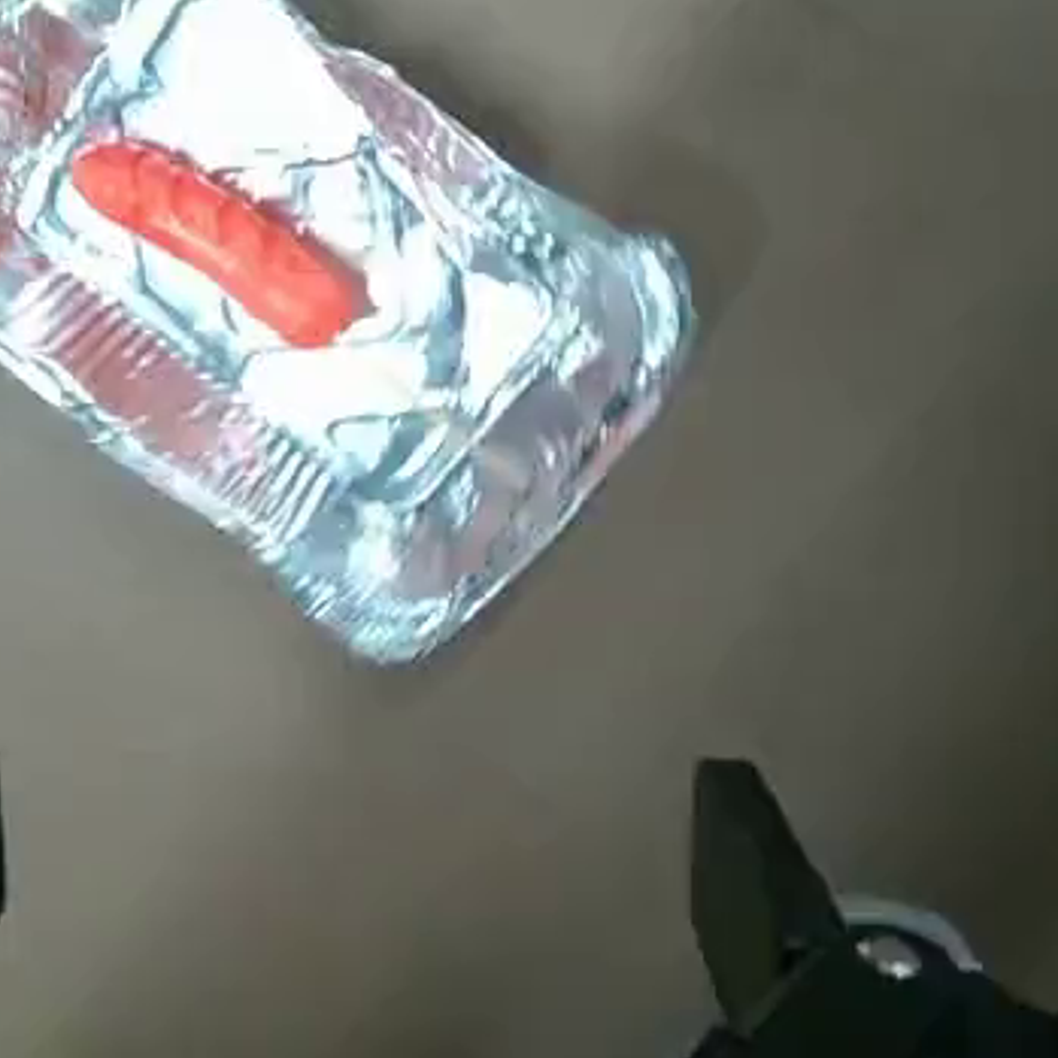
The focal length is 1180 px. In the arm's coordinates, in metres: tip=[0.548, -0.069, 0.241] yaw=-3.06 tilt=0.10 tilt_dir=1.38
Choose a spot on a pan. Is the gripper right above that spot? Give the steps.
Pan: at (444, 456)
Spot straight below the gripper: (423, 391)
Gap right in the picture ≈ 0.006 m
Gap up in the picture ≈ -0.022 m
Picture right, in the arm's axes = (cos(yaw), sin(yaw)) = (cos(-3.06), sin(-3.06)) = (-0.997, -0.082)
Picture up, in the arm's axes = (-sin(yaw), cos(yaw)) = (0.082, -0.997)
Move = gap right * picture right + gap up * picture up = 0.006 * (-0.997, -0.082) + (-0.022) * (0.082, -0.997) = (-0.008, 0.021) m
New position = tip + move = (0.548, -0.069) + (-0.008, 0.021) = (0.540, -0.048) m
Length of the move = sqrt((-0.008)^2 + 0.021^2) = 0.022 m
Lined up (within 0.02 m)? 0.022 >= 0.02, so no
